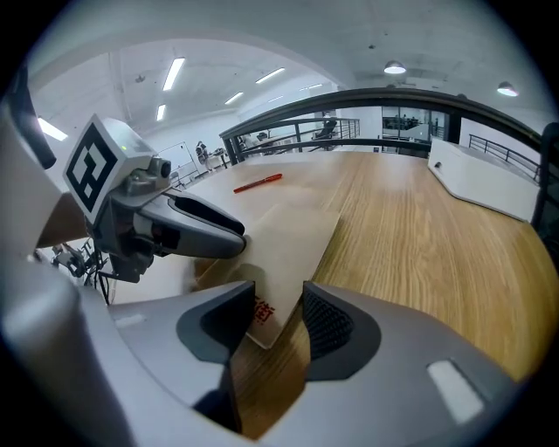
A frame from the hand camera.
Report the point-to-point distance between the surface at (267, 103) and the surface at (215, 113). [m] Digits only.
2.35
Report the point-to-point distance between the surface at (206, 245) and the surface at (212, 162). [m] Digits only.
6.29
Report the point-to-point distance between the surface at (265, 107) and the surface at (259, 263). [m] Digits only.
6.23
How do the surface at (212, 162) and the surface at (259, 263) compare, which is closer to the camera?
surface at (259, 263)
